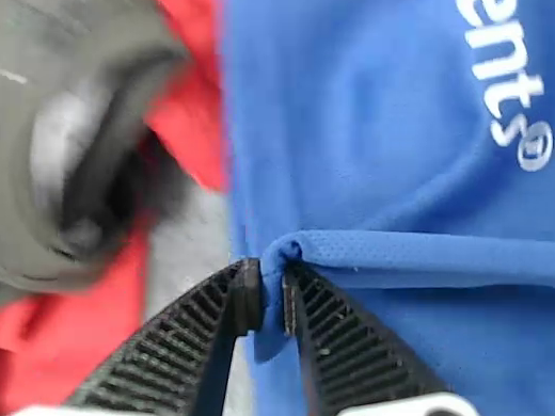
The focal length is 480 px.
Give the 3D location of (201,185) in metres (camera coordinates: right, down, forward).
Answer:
(-0.025, -0.008, 0.161)

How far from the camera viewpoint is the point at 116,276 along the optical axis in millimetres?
165

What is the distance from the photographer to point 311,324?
0.337 ft

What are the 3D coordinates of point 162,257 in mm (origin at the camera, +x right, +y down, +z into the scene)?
(-38, 17, 165)

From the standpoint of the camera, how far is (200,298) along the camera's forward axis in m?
0.110

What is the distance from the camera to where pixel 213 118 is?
15.7cm

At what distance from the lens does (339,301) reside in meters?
0.108

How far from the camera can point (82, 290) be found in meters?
0.166

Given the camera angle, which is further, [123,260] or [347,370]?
[123,260]

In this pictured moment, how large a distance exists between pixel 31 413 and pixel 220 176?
93 millimetres

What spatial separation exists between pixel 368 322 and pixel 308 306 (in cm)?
1.4

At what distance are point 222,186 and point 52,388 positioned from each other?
9.0cm

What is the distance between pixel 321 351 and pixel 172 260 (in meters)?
0.083

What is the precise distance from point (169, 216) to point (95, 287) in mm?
34

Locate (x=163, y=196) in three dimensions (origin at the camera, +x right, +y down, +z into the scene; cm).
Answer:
(-3.9, -0.4, 16.5)

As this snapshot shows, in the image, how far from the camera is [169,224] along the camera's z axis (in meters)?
0.165

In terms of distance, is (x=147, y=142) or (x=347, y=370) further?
(x=147, y=142)

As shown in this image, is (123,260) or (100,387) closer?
(100,387)

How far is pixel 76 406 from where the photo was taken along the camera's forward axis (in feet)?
0.258

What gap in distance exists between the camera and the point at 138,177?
6.55 inches

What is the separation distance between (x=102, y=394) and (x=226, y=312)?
3.2 cm
